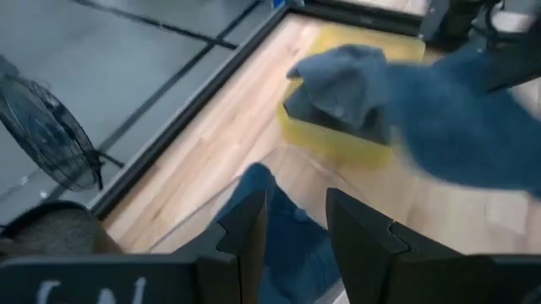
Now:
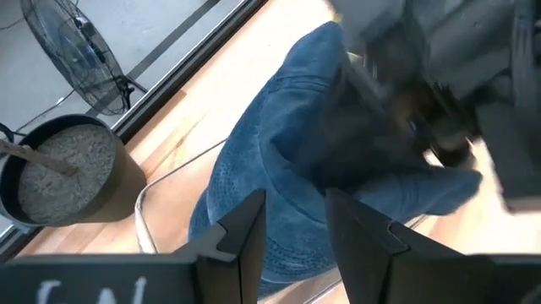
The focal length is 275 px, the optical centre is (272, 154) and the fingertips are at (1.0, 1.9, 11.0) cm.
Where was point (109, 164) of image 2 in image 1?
[89, 247]
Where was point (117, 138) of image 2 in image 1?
[95, 219]
